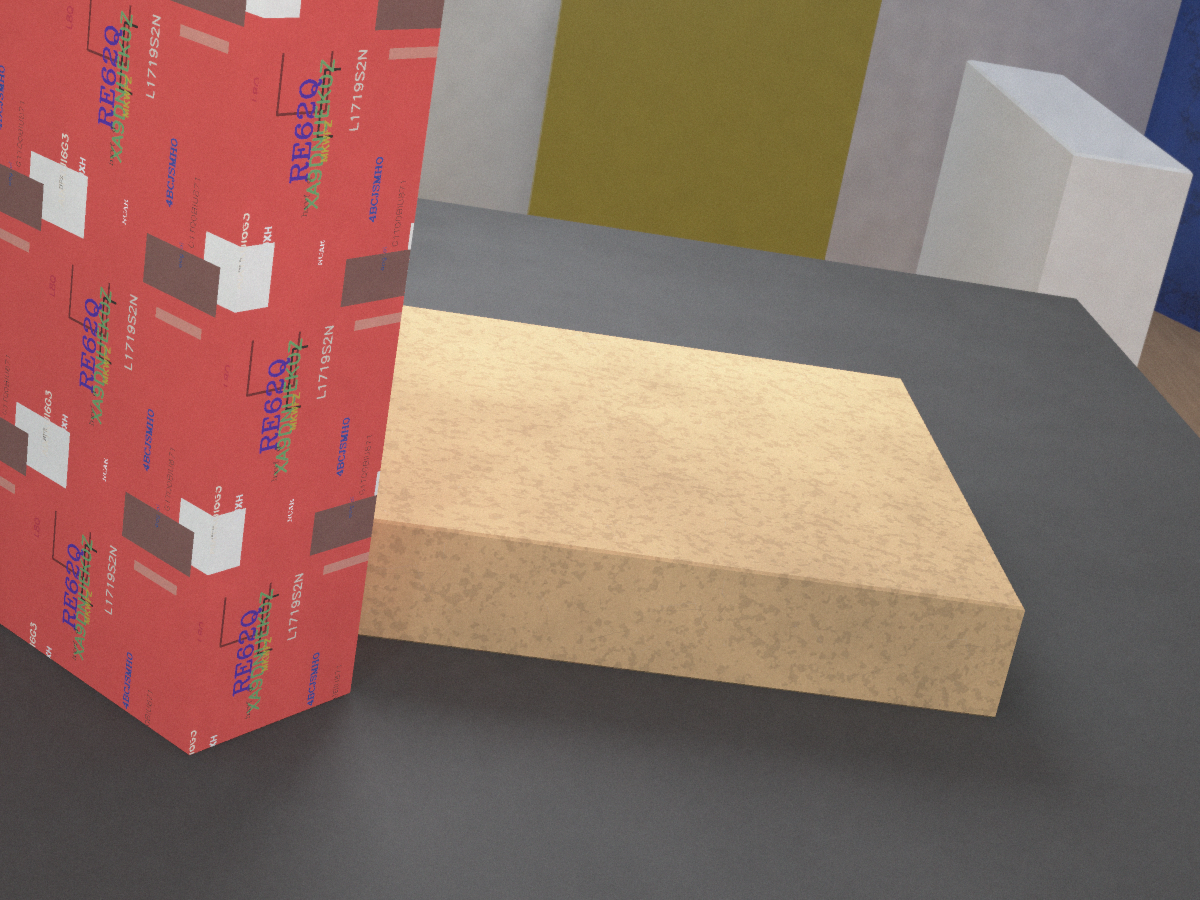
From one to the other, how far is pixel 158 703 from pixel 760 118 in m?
2.17

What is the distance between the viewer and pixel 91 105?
0.45m

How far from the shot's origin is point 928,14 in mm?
3863

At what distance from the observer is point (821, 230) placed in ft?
8.63

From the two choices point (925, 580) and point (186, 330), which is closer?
point (186, 330)

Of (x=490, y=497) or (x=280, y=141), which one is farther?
(x=490, y=497)

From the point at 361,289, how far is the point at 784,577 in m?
0.16

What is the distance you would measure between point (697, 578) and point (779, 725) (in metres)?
0.05

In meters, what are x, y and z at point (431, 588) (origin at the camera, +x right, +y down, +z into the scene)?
(-0.048, 0.039, 0.540)

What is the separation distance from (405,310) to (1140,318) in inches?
82.14

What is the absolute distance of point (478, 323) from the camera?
703 millimetres

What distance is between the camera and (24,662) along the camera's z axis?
0.50m

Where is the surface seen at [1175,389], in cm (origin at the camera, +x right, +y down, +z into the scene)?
(113.6, -11.9, 377.3)

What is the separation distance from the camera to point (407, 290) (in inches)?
33.23

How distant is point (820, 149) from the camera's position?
2.59 meters

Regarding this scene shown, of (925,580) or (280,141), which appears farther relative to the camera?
(925,580)

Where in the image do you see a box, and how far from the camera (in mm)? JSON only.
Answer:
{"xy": [679, 518], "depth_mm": 568}

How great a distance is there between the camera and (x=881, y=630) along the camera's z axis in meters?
0.55
